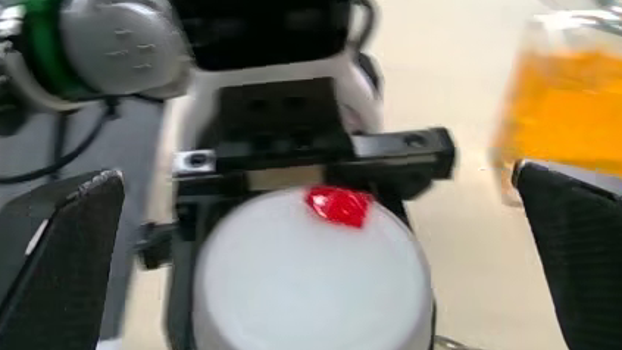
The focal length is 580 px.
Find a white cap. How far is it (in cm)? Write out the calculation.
Location: (313, 308)
Edges: (195, 316), (430, 328)
Apparent size = √((430 − 195)² + (328 − 316)²) = 235 px
Physical size ≈ 3.4 cm
Depth = focal length × physical size / apparent size = 580 × 3.4 / 235 = 8.4 cm
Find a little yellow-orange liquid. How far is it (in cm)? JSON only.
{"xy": [578, 91], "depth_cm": 32.1}
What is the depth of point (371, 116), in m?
0.177
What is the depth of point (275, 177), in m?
0.147
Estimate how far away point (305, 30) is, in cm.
14.0
